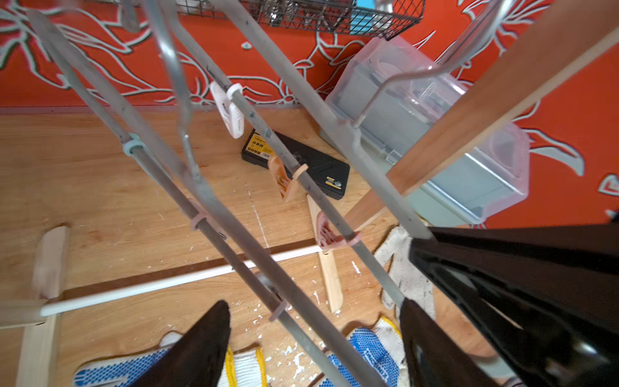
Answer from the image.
Operator: Measured only along the gripper's pointing direction, how far away from the fingertips is the white rod at 65,305? Give it in cm. Roughly is fine. Number only.
Robot: 14
Operator: Sideways move to line up with the white rod at 65,305, please. Give it in cm. Roughly is fine. Number only. Use signs: + is right.
Robot: -34
